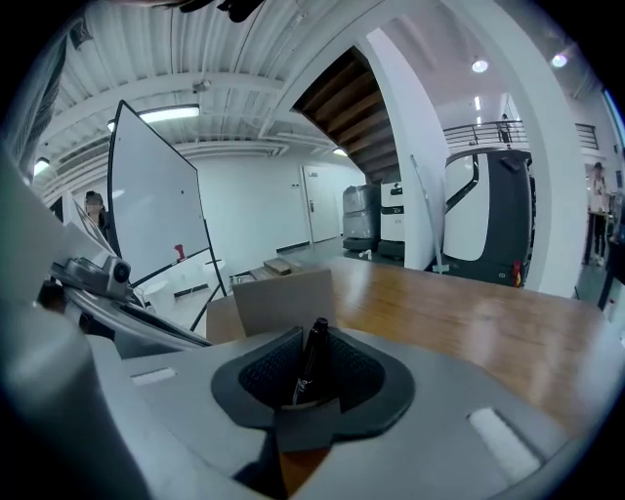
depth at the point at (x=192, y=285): 2.2 m.
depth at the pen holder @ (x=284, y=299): 0.1 m.
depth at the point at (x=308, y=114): 1.7 m.
